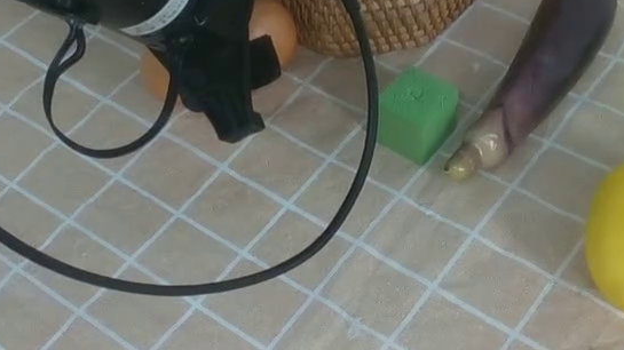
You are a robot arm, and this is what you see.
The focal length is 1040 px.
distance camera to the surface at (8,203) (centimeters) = 60.5
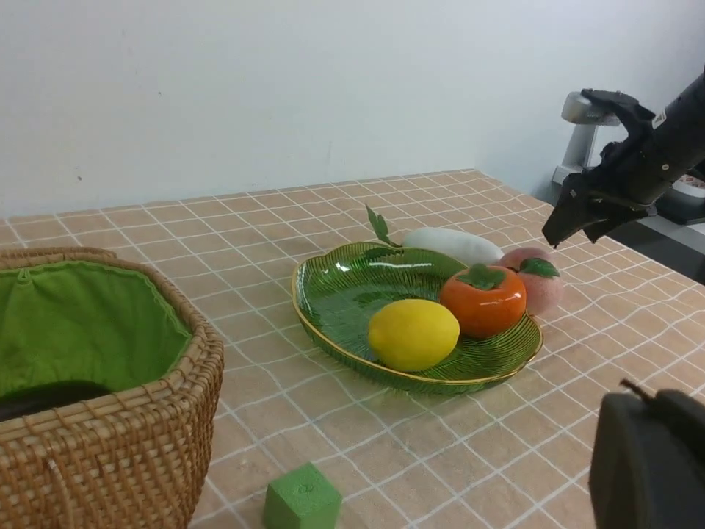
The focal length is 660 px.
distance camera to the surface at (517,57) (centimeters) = 104.6
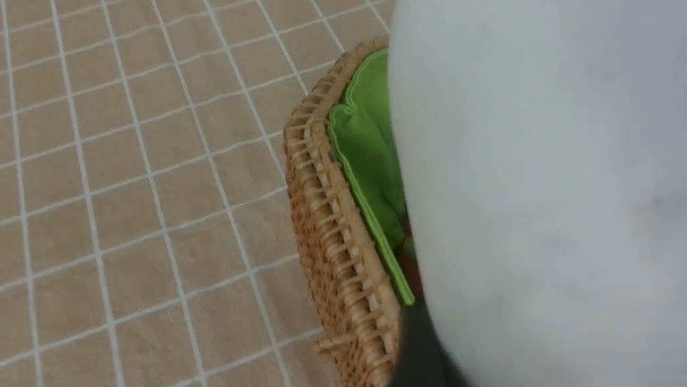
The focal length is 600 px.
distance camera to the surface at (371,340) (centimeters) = 19.3
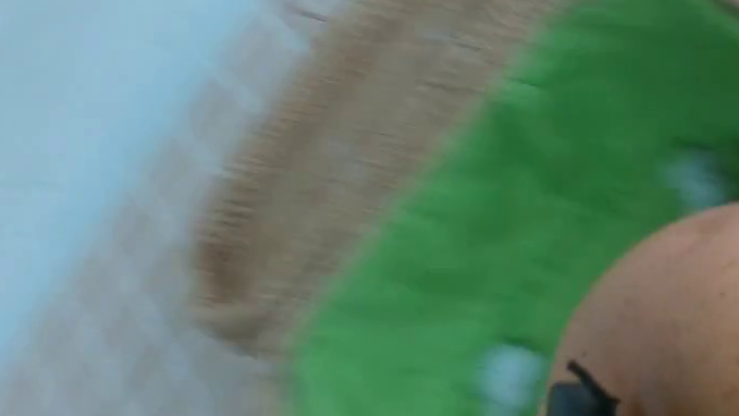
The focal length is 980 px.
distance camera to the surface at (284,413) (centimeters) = 35.6
